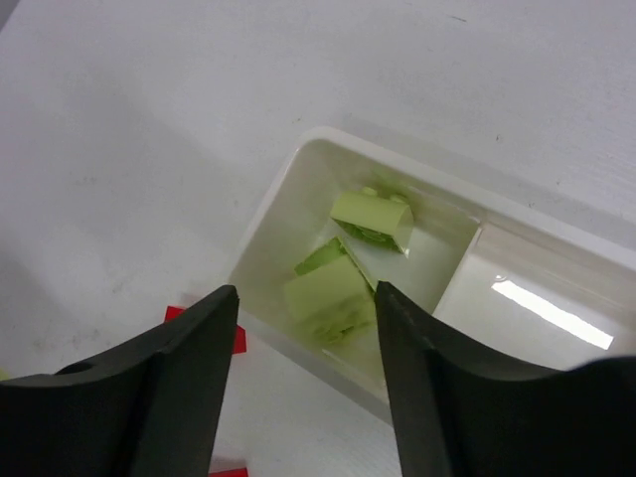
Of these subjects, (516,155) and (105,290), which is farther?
(105,290)

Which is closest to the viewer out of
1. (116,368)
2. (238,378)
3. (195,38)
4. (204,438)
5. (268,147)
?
(116,368)

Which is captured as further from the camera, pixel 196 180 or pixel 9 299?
pixel 9 299

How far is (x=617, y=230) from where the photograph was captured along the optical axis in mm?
191

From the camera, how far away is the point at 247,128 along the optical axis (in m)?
0.267

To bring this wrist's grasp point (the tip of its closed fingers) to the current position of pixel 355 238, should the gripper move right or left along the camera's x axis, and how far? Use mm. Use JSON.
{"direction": "right", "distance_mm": 25}

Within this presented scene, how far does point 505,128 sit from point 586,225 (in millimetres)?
66

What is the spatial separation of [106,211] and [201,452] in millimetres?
241

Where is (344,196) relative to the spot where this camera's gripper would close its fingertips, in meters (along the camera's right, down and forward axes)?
(0.017, -0.040, 0.036)

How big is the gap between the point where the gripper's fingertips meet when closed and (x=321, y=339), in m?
0.039

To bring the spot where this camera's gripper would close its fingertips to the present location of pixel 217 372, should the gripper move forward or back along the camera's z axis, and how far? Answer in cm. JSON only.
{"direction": "back", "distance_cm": 3.1}

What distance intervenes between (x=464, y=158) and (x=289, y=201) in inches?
4.08

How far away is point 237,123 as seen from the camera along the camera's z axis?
271 millimetres

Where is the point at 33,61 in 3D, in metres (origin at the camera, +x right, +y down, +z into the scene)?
(-0.259, -0.163, 0.351)

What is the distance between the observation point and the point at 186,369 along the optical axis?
9.2 centimetres

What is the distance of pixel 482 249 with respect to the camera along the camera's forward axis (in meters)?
0.199

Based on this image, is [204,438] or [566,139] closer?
[204,438]

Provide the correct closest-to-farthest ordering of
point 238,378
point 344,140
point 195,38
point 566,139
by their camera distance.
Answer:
point 344,140 < point 566,139 < point 238,378 < point 195,38

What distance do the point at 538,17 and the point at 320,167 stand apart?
15.6cm

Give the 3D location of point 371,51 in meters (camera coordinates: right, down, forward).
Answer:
(0.033, -0.122, 0.250)

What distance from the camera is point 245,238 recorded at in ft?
0.597

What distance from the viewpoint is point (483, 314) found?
198 mm

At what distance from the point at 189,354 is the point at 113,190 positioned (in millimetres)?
243

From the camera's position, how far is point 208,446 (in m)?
0.109

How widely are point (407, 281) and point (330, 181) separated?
0.225 feet

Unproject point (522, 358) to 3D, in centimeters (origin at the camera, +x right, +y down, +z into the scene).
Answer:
(9.8, 5.7, 18.9)

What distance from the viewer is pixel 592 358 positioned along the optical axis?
0.592 feet
